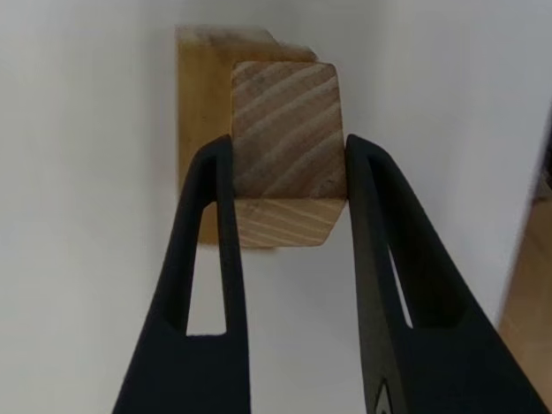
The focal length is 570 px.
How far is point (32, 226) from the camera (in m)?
0.20
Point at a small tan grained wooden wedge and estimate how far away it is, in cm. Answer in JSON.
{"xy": [287, 133], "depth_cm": 12.1}
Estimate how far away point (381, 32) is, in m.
0.19
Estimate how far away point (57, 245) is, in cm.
20.9
